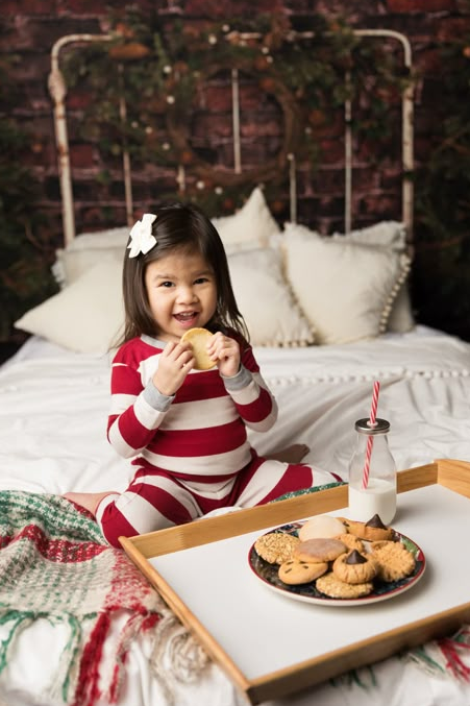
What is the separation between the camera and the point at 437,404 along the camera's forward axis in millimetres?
2034

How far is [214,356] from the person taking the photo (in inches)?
54.2

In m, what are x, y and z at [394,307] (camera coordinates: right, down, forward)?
(0.61, -0.18, 2.91)

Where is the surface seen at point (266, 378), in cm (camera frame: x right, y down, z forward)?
(9, 7, 223)

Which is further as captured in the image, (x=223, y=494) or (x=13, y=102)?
(x=13, y=102)

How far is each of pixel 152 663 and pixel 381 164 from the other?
2835 millimetres

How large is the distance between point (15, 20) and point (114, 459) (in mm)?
2222

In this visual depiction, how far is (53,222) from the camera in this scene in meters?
3.30

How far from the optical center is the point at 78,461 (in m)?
1.73

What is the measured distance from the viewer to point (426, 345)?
2.56 meters

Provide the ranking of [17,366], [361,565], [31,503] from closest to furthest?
[361,565] < [31,503] < [17,366]

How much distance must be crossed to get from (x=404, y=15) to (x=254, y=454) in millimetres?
2458

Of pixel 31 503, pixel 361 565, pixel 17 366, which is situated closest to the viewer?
pixel 361 565

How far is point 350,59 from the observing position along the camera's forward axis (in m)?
3.25

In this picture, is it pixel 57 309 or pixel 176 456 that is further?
pixel 57 309

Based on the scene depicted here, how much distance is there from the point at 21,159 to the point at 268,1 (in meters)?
1.24

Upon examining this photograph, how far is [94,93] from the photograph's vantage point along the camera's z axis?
3.18m

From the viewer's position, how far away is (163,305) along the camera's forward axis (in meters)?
1.46

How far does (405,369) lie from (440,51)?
1.78 meters

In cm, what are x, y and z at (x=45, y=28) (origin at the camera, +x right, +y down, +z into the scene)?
(-79, -134, 314)

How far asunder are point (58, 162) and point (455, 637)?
2763mm

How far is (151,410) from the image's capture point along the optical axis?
139cm

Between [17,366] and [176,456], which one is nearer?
[176,456]
